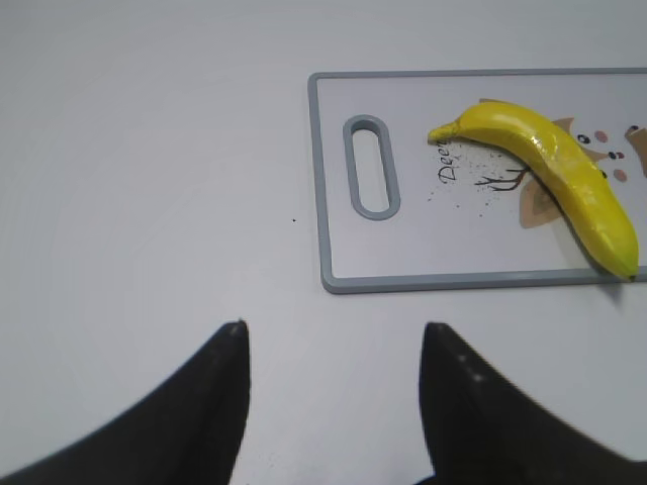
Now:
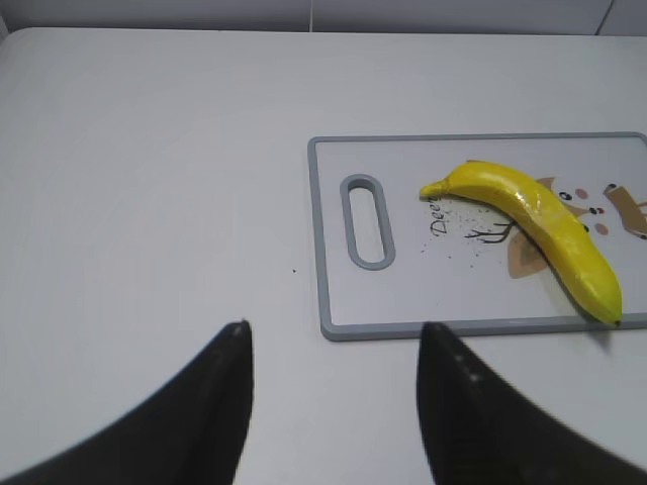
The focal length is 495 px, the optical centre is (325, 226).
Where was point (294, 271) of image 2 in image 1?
[294, 220]
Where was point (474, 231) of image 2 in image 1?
[485, 178]
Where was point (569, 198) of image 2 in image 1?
[588, 141]
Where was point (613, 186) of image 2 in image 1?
[635, 128]
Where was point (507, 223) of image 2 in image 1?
[521, 169]
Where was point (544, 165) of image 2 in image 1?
[562, 104]
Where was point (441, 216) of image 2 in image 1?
[450, 162]
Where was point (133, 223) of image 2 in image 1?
[123, 169]
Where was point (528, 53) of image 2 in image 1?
out of view
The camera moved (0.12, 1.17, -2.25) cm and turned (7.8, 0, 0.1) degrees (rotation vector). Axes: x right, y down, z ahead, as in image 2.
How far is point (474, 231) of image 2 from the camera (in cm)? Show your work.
Same point in image 1: (485, 178)
Lens distortion: small
With the camera's turn undone = (485, 178) rotated by (-7.8, 0, -0.1) degrees = (484, 245)
Parallax in y = 245 - 231 = 14 px
Pixels from centre = 245 - 226 = 19 px
Depth = (focal length * move down - pixels from centre * move ahead) / parallax = (495 * 1.17 - 19 * (-2.25)) / 14 = (579.15 - (-42.75)) / 14 = 621.9 / 14 = 44.4 cm
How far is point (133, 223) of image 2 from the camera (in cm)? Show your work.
Same point in image 1: (123, 169)
Lens distortion: small
With the camera's turn undone = (123, 169) rotated by (-7.8, 0, -0.1) degrees = (124, 237)
Parallax in y = 237 - 223 = 14 px
Pixels from centre = 237 - 226 = 11 px
Depth = (focal length * move down - pixels from centre * move ahead) / parallax = (495 * 1.17 - 11 * (-2.25)) / 14 = (579.15 - (-24.75)) / 14 = 603.9 / 14 = 43.1 cm
